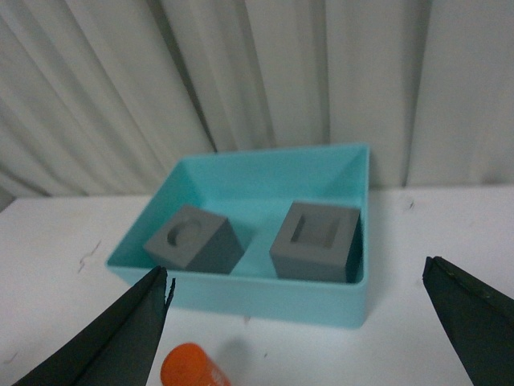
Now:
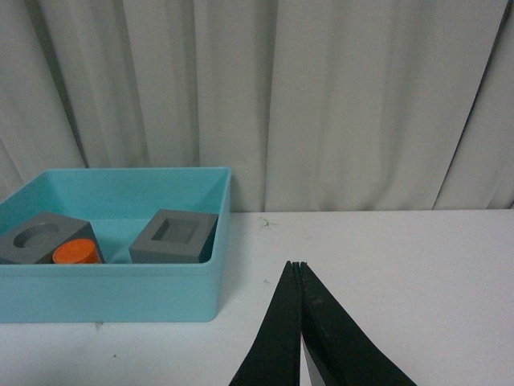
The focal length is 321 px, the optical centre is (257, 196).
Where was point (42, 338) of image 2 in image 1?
[201, 326]
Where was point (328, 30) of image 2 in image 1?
out of view
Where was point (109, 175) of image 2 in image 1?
[238, 160]
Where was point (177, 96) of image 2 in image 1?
[304, 70]
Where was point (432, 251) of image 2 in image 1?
out of view
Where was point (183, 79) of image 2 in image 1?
[311, 49]
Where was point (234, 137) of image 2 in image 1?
[374, 110]
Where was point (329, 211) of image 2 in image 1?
[497, 186]
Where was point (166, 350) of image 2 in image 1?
[314, 356]
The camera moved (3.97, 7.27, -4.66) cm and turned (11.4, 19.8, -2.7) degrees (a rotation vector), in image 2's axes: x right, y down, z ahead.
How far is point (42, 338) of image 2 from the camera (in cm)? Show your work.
Same point in image 1: (201, 326)
Lens distortion: small
Without the rotation = (201, 326) rotated by (-11.4, -19.8, 2.7) degrees = (48, 429)
Shift in y = 429 − 338 = 91 px
Pixels from centre = 429 − 196 = 233 px
Depth = (focal length × move down − pixels from centre × move ahead) ÷ shift = (321 × 7.27 − 233 × (-4.66)) ÷ 91 = (2333.67 − (-1085.78)) ÷ 91 = 3419.45 ÷ 91 = 37.6 cm
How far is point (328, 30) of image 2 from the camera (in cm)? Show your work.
Same point in image 1: out of view, so can't triangulate
Estimated depth ≈ 42.1 cm
